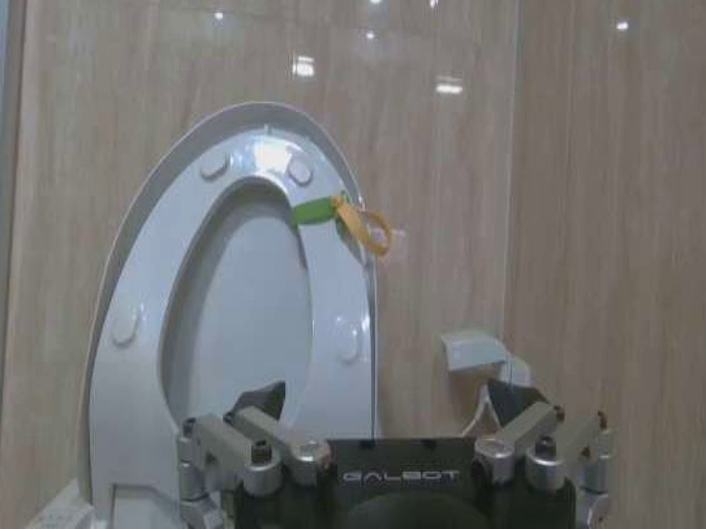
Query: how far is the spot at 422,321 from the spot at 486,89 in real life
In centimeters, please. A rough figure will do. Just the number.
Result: 41
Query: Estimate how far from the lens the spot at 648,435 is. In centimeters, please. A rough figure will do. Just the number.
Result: 46
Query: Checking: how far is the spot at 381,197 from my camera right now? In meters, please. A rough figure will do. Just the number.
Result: 0.90
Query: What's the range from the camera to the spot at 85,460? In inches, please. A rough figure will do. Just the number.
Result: 22
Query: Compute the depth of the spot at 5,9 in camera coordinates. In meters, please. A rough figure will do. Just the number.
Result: 0.91
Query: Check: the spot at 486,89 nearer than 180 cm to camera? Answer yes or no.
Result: Yes
